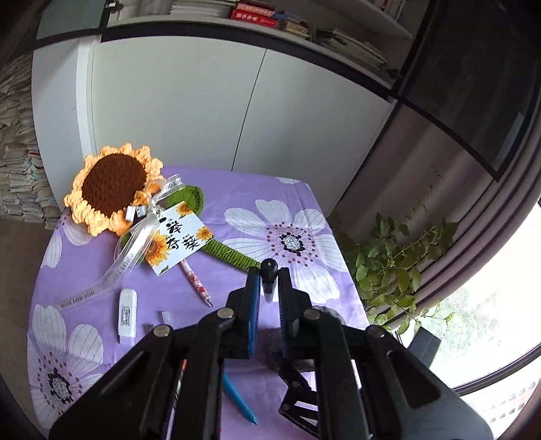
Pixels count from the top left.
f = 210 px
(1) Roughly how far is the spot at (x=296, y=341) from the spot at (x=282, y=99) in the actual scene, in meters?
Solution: 0.65
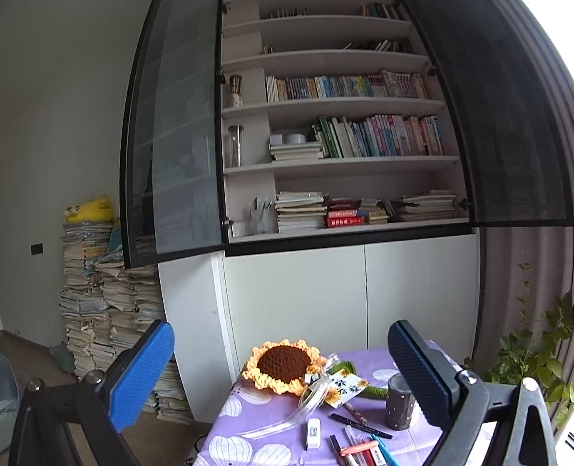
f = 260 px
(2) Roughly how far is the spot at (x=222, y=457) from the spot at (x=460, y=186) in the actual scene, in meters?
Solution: 1.22
